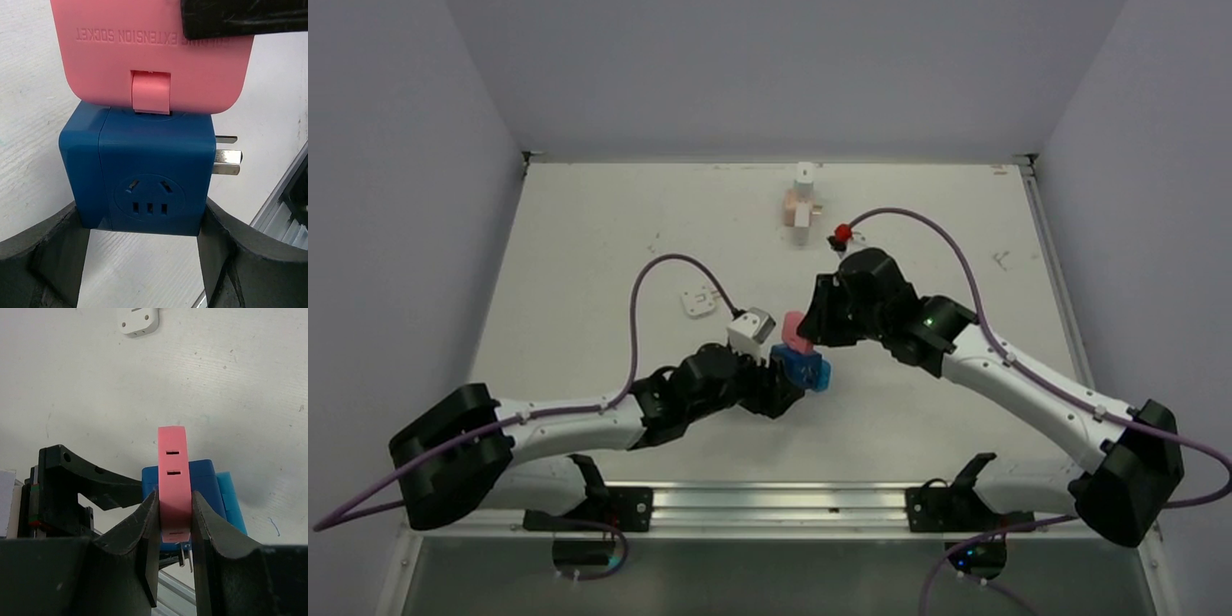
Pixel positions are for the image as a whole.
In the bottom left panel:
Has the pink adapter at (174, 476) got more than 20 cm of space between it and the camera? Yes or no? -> no
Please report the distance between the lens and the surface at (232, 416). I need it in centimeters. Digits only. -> 28.9
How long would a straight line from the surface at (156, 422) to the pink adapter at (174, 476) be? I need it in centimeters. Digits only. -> 22.2
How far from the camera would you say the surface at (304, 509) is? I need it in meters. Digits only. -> 0.258
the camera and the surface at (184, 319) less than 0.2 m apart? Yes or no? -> no
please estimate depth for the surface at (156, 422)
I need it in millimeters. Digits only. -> 344
